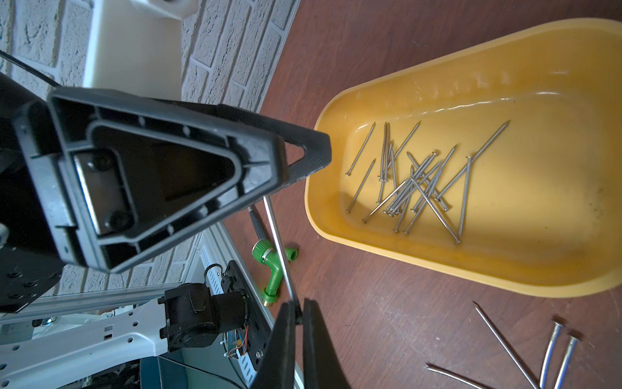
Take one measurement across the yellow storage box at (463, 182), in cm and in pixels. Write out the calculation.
Actual size ≈ 15.8 cm
Opposite edges: (463, 50), (463, 278)
Size in the image = 278 − 50 = 228 px
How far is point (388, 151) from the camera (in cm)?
27.0
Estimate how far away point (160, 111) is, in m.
0.077
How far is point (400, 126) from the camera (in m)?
0.264
